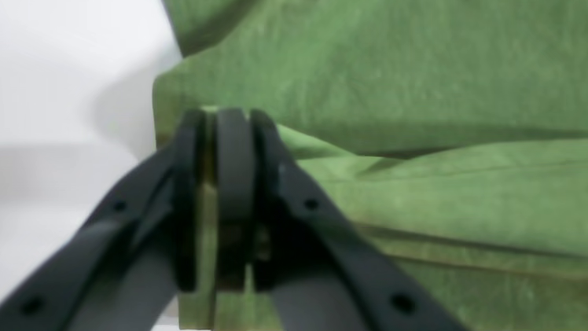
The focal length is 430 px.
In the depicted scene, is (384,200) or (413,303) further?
(384,200)

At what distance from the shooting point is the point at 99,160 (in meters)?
0.193

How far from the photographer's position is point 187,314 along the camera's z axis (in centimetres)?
19.9

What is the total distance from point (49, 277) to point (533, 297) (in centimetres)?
21.8

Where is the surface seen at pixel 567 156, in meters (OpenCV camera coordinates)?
(0.120, -0.004, 0.214)

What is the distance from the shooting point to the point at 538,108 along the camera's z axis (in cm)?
22.3

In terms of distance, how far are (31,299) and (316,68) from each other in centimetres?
16.8

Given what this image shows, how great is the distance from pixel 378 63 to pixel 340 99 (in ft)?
0.080

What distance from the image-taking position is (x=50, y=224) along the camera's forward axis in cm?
19.3

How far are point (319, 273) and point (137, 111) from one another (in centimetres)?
14.6

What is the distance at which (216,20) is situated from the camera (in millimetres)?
194

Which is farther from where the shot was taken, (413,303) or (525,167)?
(525,167)

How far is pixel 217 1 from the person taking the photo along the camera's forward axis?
0.194m

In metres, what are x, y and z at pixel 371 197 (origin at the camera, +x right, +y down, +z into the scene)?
(0.032, 0.014, 0.192)

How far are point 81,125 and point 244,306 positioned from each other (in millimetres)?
116

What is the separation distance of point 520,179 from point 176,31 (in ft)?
0.551

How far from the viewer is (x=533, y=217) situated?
206 mm

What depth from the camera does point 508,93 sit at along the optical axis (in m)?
0.221

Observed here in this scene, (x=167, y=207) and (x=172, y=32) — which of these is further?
(x=172, y=32)

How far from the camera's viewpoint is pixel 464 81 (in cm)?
21.7

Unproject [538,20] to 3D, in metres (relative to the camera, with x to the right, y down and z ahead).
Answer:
(0.112, -0.068, 0.220)
